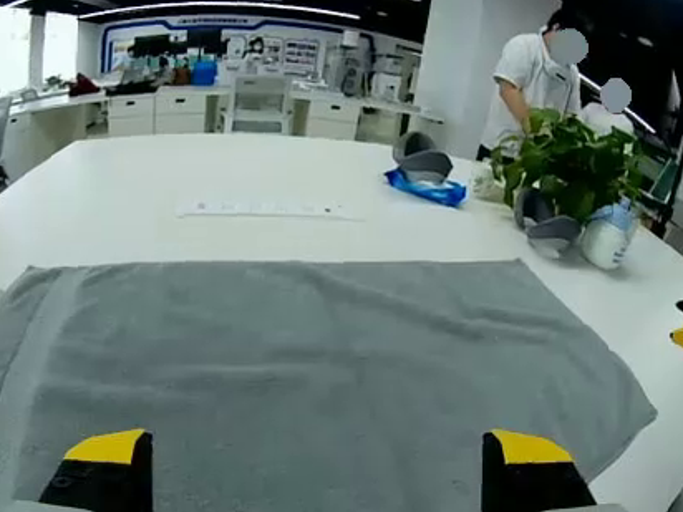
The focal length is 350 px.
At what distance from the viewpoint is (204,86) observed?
288.8cm

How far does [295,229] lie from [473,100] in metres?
3.039

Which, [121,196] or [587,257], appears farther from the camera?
[587,257]

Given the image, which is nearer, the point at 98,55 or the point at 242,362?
the point at 242,362

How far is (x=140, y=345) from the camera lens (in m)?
0.259

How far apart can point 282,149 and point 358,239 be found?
496mm

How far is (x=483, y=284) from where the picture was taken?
445 mm

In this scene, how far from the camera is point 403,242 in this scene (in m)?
0.513

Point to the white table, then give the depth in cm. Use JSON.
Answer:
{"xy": [227, 181], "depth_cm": 63.1}

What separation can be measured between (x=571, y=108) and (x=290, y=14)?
5484 mm

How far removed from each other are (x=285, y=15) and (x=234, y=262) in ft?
21.065

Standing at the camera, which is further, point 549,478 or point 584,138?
point 584,138

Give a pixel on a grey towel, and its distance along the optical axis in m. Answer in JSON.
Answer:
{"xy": [294, 405], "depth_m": 0.241}

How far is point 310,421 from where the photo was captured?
0.231 meters

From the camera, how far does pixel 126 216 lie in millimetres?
456

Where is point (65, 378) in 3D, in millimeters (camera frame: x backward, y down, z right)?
(-207, 96, -224)

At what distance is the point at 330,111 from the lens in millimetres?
2655

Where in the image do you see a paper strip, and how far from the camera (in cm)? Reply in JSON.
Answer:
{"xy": [269, 211], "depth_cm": 53.5}

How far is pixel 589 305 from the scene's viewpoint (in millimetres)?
450

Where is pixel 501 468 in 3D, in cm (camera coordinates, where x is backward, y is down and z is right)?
(-7.9, 5.9, 4.6)
